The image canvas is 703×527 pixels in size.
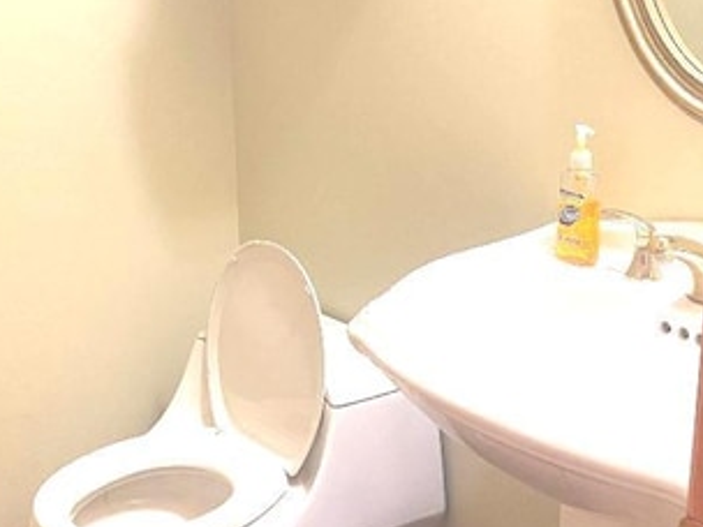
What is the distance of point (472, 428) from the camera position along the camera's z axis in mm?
1173

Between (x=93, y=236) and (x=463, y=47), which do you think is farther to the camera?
(x=93, y=236)

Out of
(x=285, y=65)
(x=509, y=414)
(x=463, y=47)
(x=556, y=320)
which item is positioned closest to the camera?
(x=509, y=414)

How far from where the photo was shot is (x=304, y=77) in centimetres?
205

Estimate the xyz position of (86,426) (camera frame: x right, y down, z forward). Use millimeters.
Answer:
(-508, 313, 2199)

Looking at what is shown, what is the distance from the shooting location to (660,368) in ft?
4.50

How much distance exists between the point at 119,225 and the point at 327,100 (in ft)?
1.52

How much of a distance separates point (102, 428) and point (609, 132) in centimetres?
116

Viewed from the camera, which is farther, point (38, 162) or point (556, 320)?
point (38, 162)

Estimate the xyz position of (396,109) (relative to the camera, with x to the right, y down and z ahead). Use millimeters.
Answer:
(73, -252, 1894)

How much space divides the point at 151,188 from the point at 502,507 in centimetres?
87

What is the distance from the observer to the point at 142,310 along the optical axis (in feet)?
7.29

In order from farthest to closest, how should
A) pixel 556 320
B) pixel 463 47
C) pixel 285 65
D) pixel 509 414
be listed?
pixel 285 65 > pixel 463 47 > pixel 556 320 > pixel 509 414

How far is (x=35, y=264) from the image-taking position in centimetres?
205

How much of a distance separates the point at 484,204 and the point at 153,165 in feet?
2.28

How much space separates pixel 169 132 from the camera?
217 centimetres

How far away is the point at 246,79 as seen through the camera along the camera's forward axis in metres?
2.19

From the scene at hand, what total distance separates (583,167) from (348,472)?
0.65 metres

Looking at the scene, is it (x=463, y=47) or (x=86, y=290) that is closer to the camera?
(x=463, y=47)

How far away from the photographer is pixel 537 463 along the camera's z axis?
1.11 m

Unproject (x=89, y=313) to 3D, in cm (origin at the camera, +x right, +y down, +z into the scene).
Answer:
(-49, 9, 215)

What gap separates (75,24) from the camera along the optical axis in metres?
1.99

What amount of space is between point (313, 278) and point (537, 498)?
0.62 m
